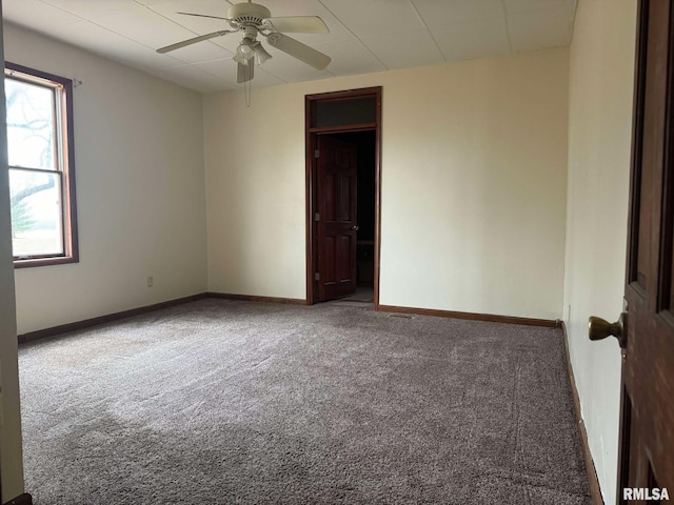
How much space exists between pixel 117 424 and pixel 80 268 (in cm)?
260

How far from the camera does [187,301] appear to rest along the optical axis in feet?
19.3

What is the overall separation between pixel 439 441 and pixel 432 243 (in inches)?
118

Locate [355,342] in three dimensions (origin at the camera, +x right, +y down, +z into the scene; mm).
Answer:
(163, 794, 3975)

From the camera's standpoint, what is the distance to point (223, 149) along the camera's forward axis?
6012 mm

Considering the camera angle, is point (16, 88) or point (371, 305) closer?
point (16, 88)

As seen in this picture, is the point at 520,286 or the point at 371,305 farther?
the point at 371,305

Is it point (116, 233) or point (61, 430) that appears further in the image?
point (116, 233)

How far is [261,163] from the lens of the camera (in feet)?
19.0

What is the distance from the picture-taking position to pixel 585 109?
8.55ft

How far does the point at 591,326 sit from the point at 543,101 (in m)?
4.22

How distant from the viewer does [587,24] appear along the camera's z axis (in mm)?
2674

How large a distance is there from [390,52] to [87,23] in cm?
270

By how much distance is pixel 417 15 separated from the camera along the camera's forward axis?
363 cm

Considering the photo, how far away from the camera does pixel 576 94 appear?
10.9 feet

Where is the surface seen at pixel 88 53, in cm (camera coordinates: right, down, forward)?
(-246, -198, 446)

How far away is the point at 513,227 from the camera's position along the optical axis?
4.62m

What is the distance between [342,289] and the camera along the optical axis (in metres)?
6.17

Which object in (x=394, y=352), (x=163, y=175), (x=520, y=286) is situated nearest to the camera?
(x=394, y=352)

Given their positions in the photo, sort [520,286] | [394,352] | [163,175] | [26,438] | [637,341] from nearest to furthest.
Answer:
1. [637,341]
2. [26,438]
3. [394,352]
4. [520,286]
5. [163,175]

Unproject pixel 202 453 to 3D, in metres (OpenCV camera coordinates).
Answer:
(-0.62, 0.94, 2.09)

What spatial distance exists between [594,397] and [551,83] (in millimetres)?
3512

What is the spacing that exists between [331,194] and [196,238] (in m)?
1.90
